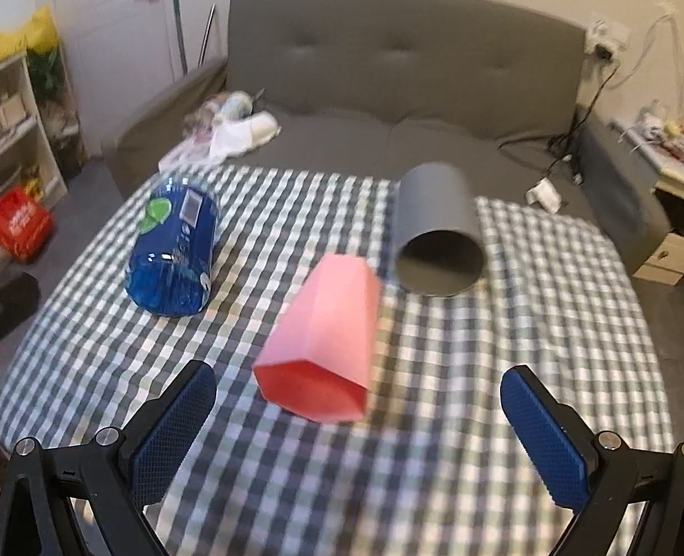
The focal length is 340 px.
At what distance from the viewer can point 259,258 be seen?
0.971 ft

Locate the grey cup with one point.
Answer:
(435, 232)

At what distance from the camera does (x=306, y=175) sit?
1.264 ft

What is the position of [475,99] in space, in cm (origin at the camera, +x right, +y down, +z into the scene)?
(40.0, -53.9, 87.7)

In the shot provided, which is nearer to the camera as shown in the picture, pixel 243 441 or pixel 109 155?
pixel 243 441

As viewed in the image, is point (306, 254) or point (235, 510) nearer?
point (235, 510)

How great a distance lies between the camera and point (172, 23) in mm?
967

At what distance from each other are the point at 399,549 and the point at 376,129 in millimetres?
996

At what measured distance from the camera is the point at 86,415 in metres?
0.186

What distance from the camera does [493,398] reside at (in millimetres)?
207

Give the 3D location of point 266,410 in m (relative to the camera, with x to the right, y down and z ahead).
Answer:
(-0.049, 0.085, 0.205)

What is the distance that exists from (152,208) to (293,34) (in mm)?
953

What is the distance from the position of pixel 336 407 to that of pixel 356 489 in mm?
51

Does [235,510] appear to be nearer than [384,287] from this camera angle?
Yes

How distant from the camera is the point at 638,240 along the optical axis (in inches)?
21.38

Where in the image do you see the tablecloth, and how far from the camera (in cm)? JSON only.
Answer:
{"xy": [360, 504], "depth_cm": 16.5}

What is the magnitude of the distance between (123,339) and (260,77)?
1.040 m

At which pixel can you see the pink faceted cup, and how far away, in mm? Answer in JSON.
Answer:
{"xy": [321, 337], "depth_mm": 171}

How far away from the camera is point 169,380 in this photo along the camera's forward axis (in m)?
0.212

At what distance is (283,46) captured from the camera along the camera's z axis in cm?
90.5
